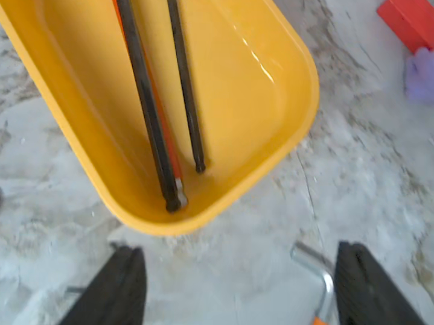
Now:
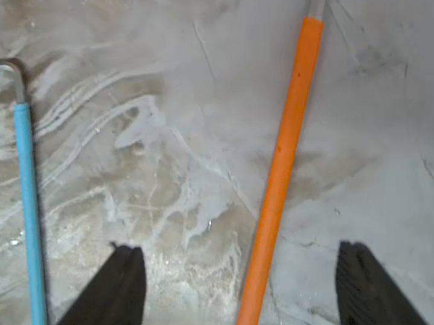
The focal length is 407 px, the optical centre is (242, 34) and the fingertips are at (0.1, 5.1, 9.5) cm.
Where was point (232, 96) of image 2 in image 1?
out of view
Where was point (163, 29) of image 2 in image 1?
[212, 295]
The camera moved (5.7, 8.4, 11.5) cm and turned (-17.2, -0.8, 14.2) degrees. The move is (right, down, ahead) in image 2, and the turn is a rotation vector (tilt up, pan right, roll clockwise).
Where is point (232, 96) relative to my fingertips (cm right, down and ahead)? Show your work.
In image 1: out of view, so can't triangulate
Depth ≈ 21.5 cm
Right of the camera ≈ -0.5 cm
Down from the camera ≈ 3.1 cm
Offset = (right, down, depth) − fingertips = (-0.5, 3.1, 21.5) − (0.1, 5.1, 9.5) = (-0.6, -2.0, 12.0) cm
If I closed now, would that point be between the fingertips? no
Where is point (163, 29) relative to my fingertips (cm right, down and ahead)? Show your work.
In image 1: (212, 295)
Lens distortion: small, but non-square pixels can throw off triangulation
Depth ≈ 21.6 cm
Right of the camera = (x − centre x) × depth ÷ focal length = (163 − 242) × 21.6 ÷ 407 = -4.2 cm
Down from the camera = (y − centre y) × depth ÷ focal length = (29 − 34) × 21.6 ÷ 407 = -0.3 cm
Offset = (right, down, depth) − fingertips = (-4.2, -0.3, 21.6) − (0.1, 5.1, 9.5) = (-4.3, -5.4, 12.1) cm
If I closed now, would that point be between the fingertips? no
